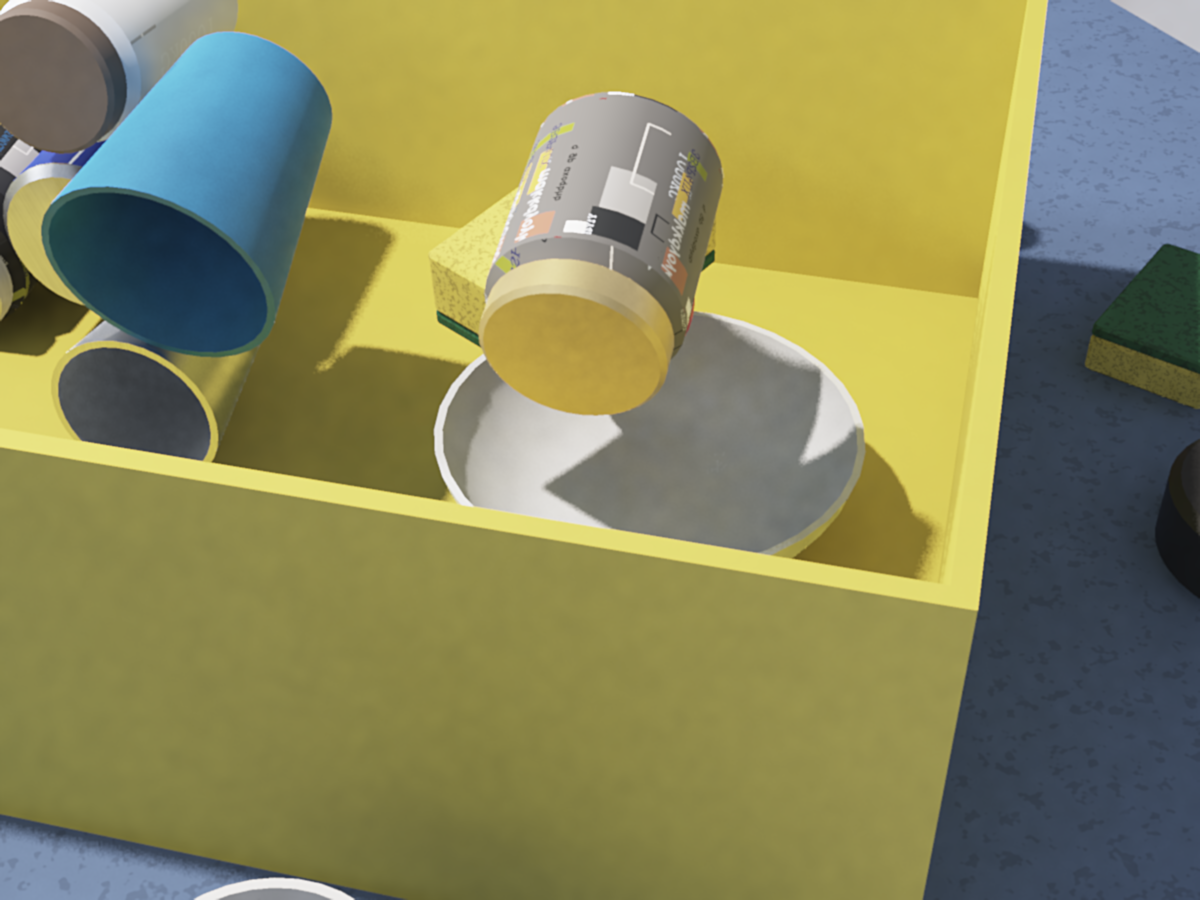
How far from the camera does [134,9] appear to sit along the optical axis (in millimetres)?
705

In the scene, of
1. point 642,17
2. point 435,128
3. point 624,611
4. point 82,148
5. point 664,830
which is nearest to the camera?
point 624,611

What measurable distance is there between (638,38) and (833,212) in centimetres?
12.3

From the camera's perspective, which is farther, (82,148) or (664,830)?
(82,148)

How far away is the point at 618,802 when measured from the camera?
20.33 inches

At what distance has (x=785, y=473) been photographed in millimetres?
720

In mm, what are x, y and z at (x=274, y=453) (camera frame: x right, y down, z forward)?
(-139, 1, 747)

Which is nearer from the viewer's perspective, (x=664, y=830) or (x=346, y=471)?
(x=664, y=830)

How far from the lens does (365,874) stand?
57.0 cm

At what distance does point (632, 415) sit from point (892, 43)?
20.0 centimetres

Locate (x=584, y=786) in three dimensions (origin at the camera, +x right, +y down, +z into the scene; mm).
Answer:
(-5, 99, 516)

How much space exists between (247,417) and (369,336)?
0.253 feet

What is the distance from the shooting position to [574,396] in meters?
0.58

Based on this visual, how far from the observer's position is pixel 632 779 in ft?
1.67

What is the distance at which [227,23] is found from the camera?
2.548 ft

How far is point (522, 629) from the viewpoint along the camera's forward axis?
1.576 feet

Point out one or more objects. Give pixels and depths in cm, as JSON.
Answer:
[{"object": "jar", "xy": [601, 254], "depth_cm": 55.3}, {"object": "bowl", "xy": [674, 457], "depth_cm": 73.9}]

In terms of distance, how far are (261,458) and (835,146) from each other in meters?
0.30
